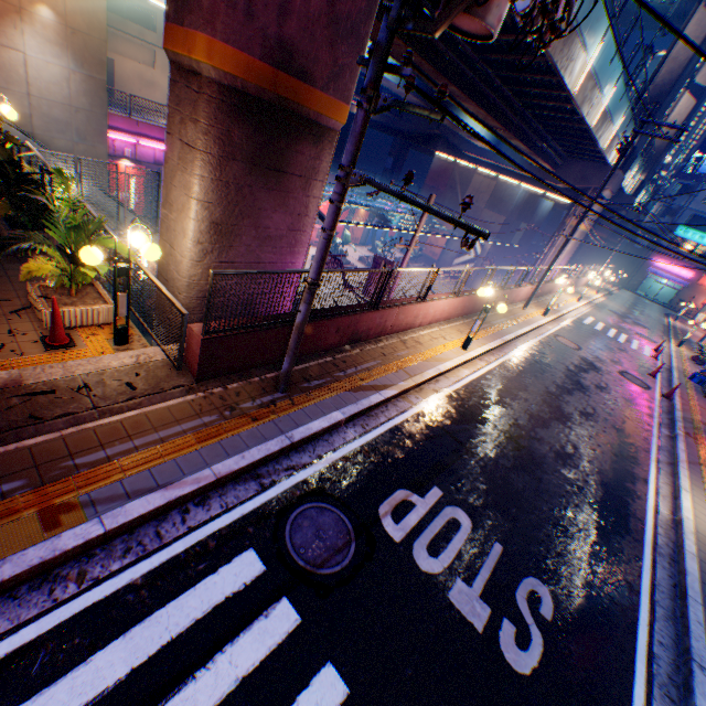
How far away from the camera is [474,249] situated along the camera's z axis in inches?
1706

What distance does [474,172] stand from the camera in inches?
1674

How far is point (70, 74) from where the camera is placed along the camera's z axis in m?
16.2

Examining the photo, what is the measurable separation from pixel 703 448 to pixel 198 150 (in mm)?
16915

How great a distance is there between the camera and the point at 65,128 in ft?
56.0

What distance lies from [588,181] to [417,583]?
32.9 m

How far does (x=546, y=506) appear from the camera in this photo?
7219 millimetres

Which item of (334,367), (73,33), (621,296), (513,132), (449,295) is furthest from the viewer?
(621,296)

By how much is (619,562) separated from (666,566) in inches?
48.2

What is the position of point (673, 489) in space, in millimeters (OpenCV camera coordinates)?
(8546, 3633, 9414)

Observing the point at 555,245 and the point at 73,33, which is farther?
the point at 555,245

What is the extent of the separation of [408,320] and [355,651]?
875 centimetres

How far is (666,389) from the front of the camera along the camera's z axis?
16.8m

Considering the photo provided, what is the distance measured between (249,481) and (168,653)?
2.17 metres

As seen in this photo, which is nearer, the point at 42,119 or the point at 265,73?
the point at 265,73

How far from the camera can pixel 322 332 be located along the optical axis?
8.36m

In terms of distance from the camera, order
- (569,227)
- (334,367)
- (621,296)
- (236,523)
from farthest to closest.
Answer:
(621,296) > (569,227) > (334,367) > (236,523)

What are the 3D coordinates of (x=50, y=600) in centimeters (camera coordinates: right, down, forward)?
(-306, 250, 357)

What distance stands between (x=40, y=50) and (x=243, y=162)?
17250 millimetres

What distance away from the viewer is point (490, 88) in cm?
1695

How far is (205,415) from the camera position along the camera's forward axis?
5957mm

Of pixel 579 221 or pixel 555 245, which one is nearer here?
pixel 579 221

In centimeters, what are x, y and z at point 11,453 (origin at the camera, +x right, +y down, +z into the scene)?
(-427, 126, 441)
